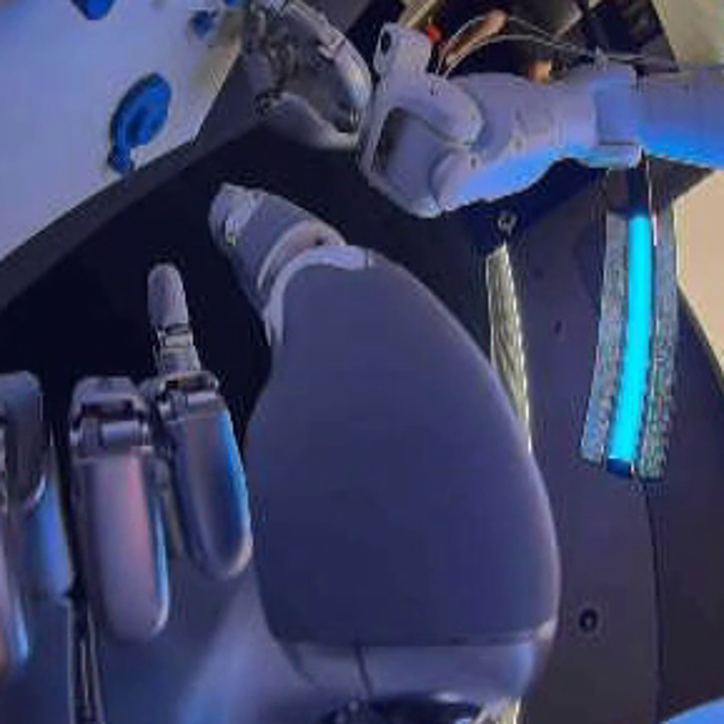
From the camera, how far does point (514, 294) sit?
2378 mm

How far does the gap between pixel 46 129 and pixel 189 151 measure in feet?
0.989

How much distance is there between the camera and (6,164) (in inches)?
4.05

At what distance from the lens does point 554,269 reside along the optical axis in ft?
7.391

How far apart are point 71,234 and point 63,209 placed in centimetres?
6.6

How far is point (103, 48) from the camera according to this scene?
0.122 m

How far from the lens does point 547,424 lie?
1.748m

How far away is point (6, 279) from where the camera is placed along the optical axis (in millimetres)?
173

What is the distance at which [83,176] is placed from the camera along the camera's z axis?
0.193 meters

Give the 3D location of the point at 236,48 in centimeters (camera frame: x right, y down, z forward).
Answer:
(-11.4, -26.9, 27.9)

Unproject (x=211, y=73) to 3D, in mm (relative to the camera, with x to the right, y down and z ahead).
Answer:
(-141, -244, 274)

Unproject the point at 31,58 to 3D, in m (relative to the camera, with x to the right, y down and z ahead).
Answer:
(-0.144, -0.119, 0.078)

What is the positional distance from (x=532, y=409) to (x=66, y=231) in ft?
6.810

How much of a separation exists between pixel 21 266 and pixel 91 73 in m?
0.170

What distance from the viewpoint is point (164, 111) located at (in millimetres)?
214

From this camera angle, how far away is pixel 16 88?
0.261 ft
